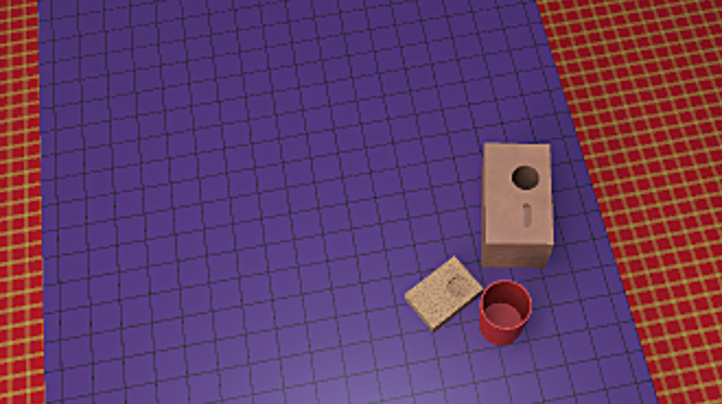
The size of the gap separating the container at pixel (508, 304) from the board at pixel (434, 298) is 1.3 cm.
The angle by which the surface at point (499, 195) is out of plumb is 90°.
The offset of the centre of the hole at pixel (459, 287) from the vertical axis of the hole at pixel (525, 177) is 12.2 cm.
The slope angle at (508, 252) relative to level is 88°.
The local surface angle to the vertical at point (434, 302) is 89°.
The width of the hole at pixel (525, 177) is 2.8 cm.
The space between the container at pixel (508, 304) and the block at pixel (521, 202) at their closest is 3.8 cm.
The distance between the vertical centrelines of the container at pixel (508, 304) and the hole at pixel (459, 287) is 5.6 cm.
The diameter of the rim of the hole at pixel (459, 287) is 2.4 cm.
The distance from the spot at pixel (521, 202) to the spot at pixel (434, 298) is 13.5 cm.
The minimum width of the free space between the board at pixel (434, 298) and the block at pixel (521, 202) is 1.9 cm.
